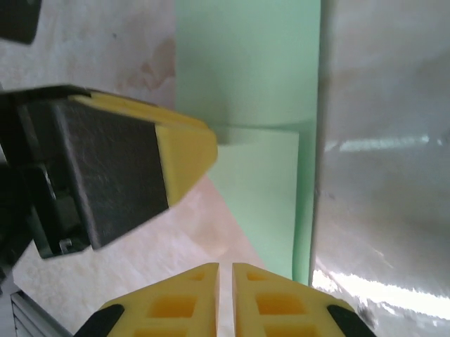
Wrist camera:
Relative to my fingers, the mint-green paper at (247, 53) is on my right.
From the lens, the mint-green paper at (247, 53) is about 137 mm away.
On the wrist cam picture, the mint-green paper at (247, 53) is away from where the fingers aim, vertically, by 66 mm up.
